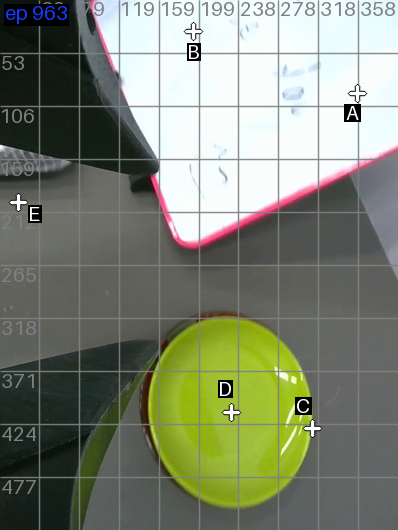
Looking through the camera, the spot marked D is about 0.29 metres away.
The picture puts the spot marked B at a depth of 0.38 metres.
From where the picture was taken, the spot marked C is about 0.31 metres away.
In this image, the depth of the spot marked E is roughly 0.32 metres.
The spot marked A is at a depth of 0.29 metres.
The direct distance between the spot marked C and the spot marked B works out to 0.45 metres.
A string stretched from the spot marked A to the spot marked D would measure 0.31 metres.
